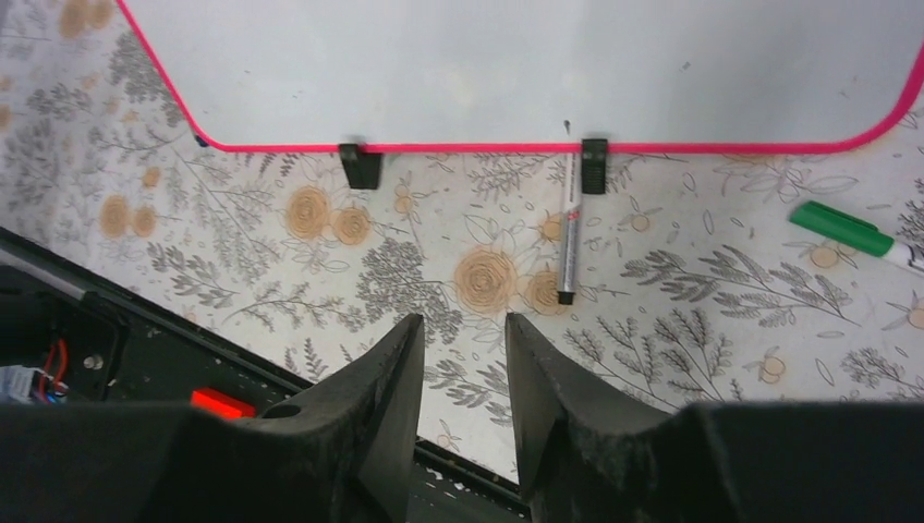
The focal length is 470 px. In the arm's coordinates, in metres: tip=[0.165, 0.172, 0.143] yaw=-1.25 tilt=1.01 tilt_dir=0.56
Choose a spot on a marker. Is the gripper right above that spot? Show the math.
Marker: at (841, 228)
Going straight down, the gripper lands at: (551, 317)
Offset right in the picture ≈ 0.144 m
Offset up in the picture ≈ 0.042 m
Picture right, in the arm's axes = (cos(yaw), sin(yaw)) = (cos(-1.25), sin(-1.25)) = (0.315, -0.949)
Picture up, in the arm's axes = (-sin(yaw), cos(yaw)) = (0.949, 0.315)
Move = offset right × picture right + offset up × picture up = 0.144 × (0.315, -0.949) + 0.042 × (0.949, 0.315) = (0.085, -0.123) m
New position = tip + move = (0.165, 0.172) + (0.085, -0.123) = (0.250, 0.049) m
Length of the move = √(0.085² + (-0.123)²) = 0.150 m
Lined up (within 0.02 m)? 0.150 ≥ 0.02, so no
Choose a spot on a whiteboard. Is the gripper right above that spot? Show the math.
Whiteboard: at (300, 75)
Going straight down, the gripper lands at: (551, 317)
Offset right in the picture ≈ -0.137 m
Offset up in the picture ≈ 0.147 m
Picture right, in the arm's axes = (cos(yaw), sin(yaw)) = (cos(-1.25), sin(-1.25)) = (0.315, -0.949)
Picture up, in the arm's axes = (-sin(yaw), cos(yaw)) = (0.949, 0.315)
Move = offset right × picture right + offset up × picture up = -0.137 × (0.315, -0.949) + 0.147 × (0.949, 0.315) = (0.096, 0.176) m
New position = tip + move = (0.165, 0.172) + (0.096, 0.176) = (0.261, 0.348) m
Length of the move = √(0.096² + 0.176²) = 0.200 m
Lined up (within 0.02 m)? 0.200 ≥ 0.02, so no
